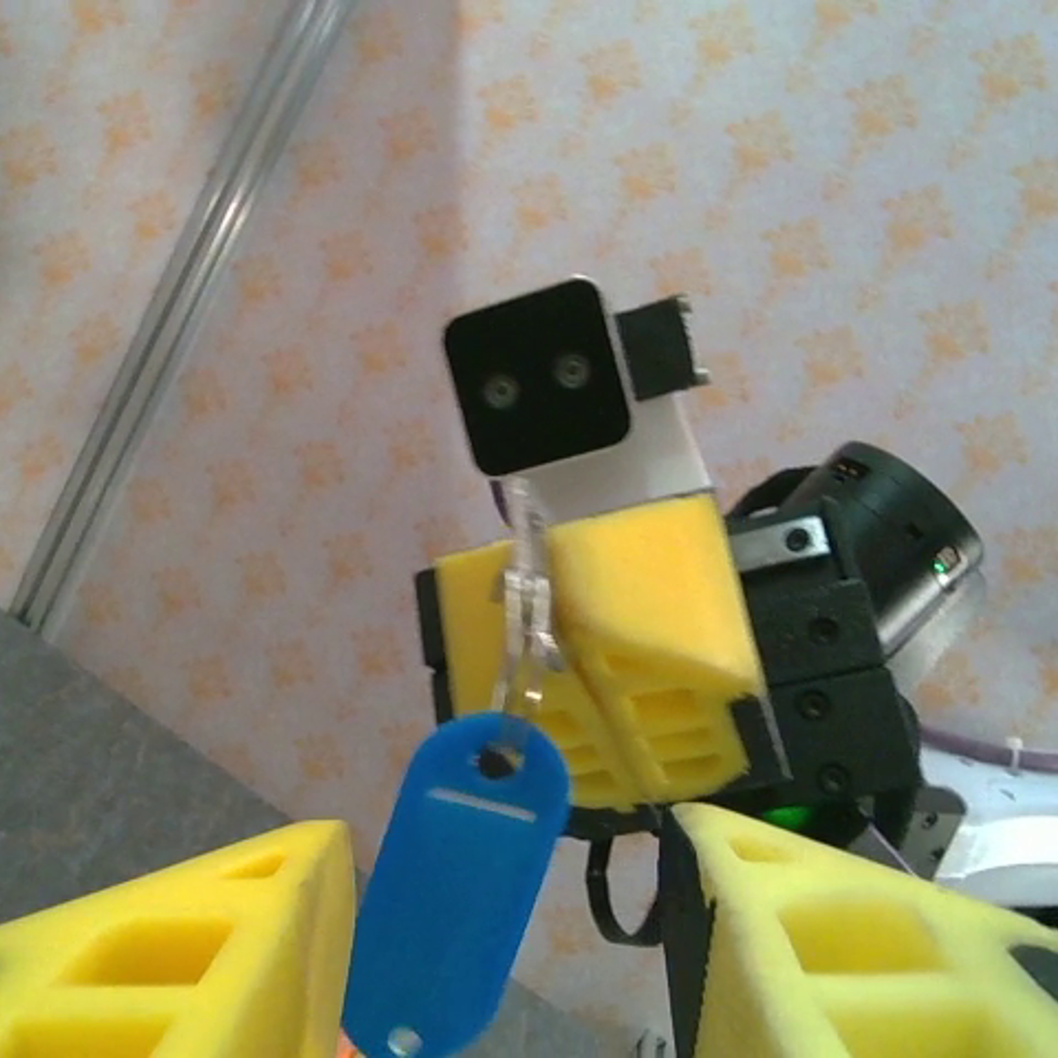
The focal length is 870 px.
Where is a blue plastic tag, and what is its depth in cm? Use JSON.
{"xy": [468, 838], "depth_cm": 10.3}
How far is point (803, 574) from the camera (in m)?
0.197
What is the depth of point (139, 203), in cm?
75.1
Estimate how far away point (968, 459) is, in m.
0.697
